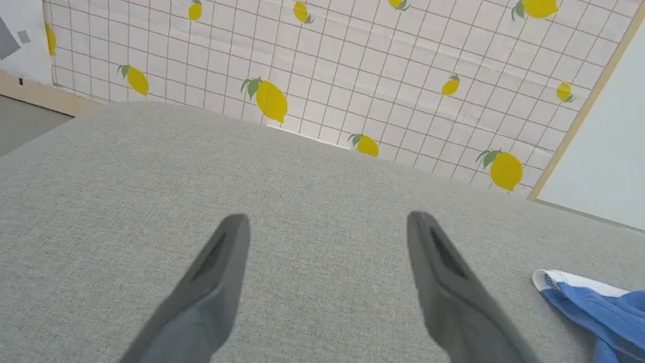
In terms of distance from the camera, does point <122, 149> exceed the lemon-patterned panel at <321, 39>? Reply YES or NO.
NO

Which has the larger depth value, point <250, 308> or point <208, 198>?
point <208, 198>

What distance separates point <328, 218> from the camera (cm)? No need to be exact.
32

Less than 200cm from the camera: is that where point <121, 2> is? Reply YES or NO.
YES

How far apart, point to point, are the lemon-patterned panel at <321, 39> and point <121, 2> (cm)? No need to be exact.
45

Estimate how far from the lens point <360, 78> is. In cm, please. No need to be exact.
91

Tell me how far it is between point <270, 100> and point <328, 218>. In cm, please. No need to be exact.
69

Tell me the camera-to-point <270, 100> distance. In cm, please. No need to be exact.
96

